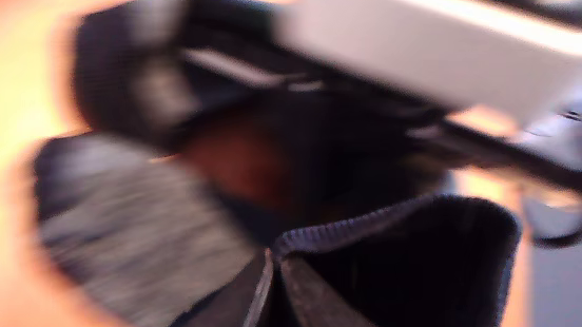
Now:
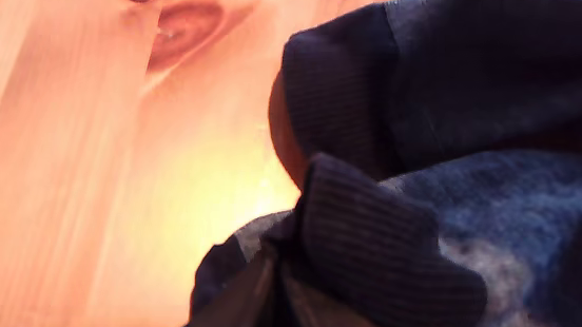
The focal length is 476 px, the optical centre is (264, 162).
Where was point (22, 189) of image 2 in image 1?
out of view
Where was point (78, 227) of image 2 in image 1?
out of view
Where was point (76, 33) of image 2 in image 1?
out of view
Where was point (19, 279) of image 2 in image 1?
out of view
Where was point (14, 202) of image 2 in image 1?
out of view
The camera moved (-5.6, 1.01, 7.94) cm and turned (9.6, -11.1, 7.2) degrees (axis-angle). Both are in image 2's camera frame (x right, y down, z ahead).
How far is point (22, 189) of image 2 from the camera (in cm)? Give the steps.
Match in image 1: out of view, so can't triangulate
Depth ~ 15.4 cm
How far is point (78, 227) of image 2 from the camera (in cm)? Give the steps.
Match in image 1: out of view, so can't triangulate
Depth ~ 15.0 cm
